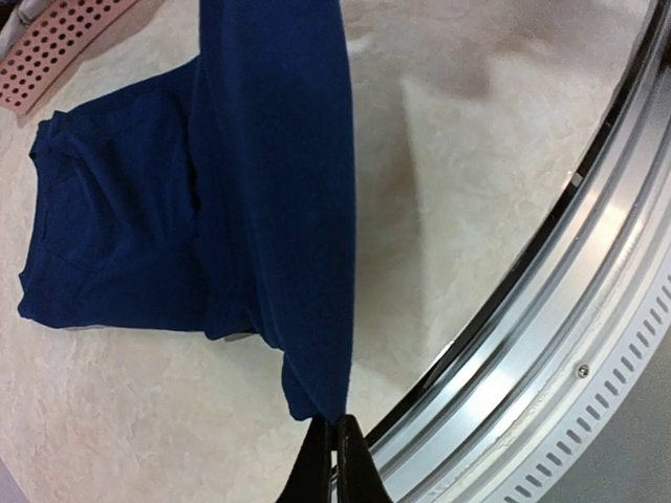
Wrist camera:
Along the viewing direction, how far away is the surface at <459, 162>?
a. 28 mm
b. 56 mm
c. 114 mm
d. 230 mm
d. 230 mm
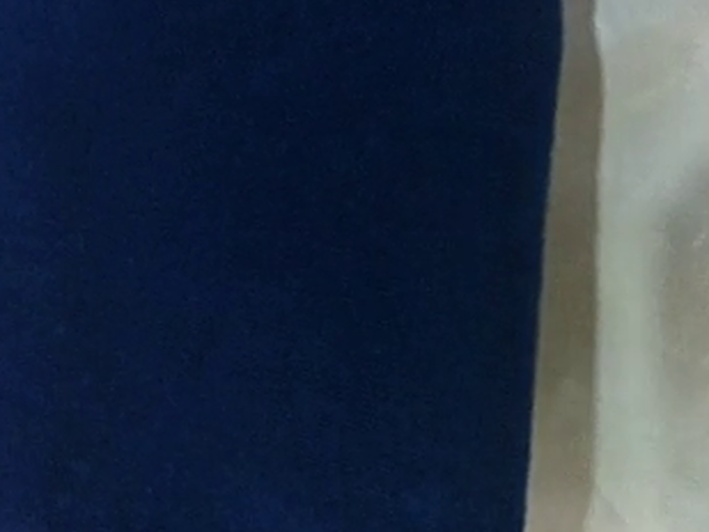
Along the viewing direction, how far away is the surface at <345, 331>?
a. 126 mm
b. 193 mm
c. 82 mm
a. 126 mm
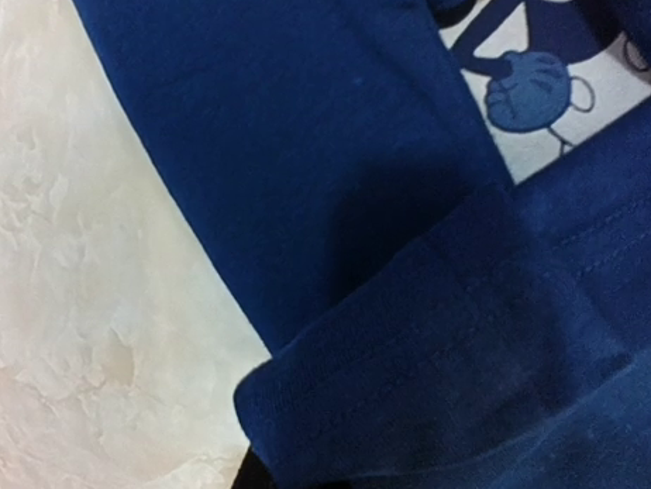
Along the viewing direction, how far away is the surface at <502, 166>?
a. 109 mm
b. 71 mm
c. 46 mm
a. 109 mm
